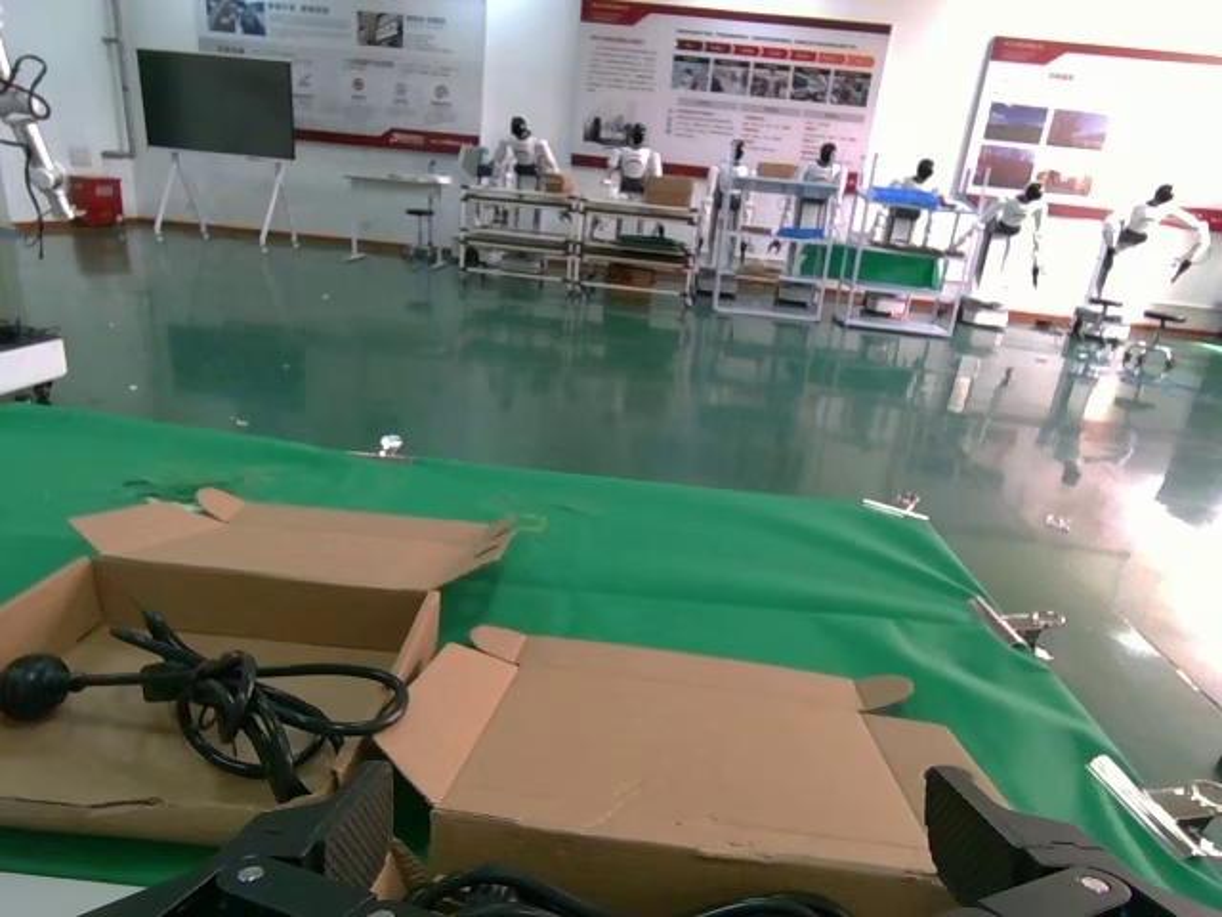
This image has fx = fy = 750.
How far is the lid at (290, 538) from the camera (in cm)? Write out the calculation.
Real size ≈ 31.4 cm
Opposite edges: (87, 516), (495, 561)
Size in the image = √((495 - 87)² + (561 - 516)²) = 410 px
Distance from the camera = focal length · real size / size in the image = 750 · 31.4 / 410 = 57.4 cm
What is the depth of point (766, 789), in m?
0.38
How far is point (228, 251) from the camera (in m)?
5.91
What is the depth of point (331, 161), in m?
6.02
